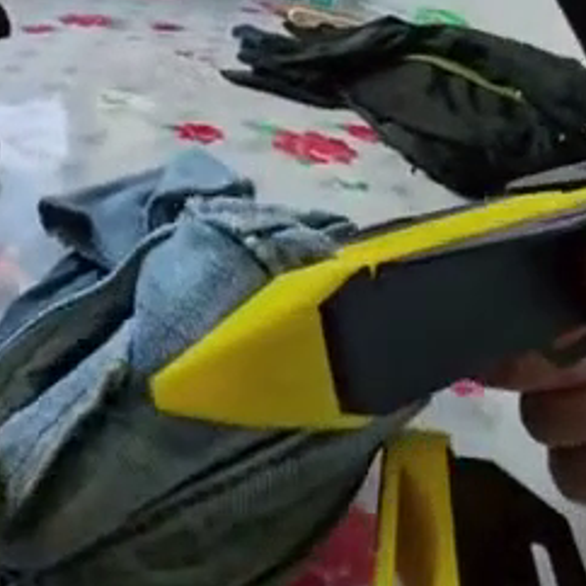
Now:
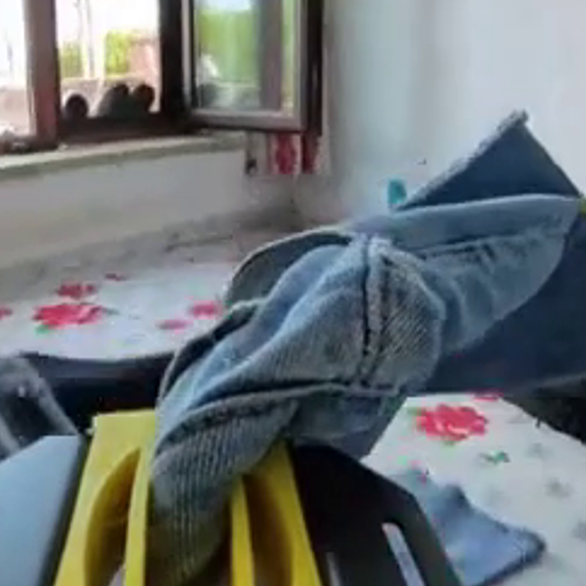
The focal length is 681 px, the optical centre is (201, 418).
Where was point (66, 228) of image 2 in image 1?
out of view
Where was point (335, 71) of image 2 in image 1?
out of view
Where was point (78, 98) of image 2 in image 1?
out of view
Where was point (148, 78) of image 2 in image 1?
out of view
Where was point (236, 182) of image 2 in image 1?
out of view
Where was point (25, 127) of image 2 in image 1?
out of view
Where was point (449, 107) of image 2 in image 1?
out of view
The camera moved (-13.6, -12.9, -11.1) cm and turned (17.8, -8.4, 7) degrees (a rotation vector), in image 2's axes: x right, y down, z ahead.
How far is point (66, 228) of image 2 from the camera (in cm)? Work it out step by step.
In image 1: out of view, so can't triangulate
Depth: about 203.2 cm
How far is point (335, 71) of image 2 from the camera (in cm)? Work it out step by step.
In image 1: out of view, so can't triangulate
Depth: about 231.0 cm
